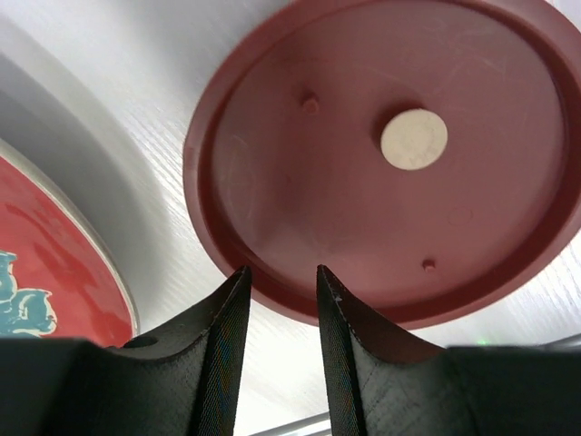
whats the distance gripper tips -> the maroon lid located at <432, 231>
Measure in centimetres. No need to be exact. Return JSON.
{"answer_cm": 6}
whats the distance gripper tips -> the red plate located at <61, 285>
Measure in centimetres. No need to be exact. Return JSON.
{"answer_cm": 11}
